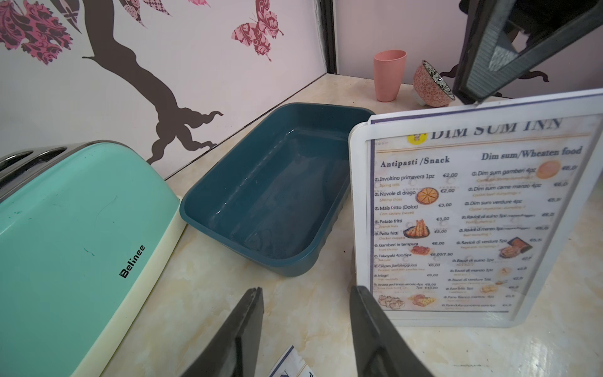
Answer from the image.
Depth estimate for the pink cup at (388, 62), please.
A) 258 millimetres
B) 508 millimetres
B
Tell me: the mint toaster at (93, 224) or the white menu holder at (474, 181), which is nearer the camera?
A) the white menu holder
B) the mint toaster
A
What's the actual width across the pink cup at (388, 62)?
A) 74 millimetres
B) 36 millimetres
A
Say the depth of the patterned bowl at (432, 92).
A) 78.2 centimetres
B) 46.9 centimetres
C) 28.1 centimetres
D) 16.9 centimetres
B
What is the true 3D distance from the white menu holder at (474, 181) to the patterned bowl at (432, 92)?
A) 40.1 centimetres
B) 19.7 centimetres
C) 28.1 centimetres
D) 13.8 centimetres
A
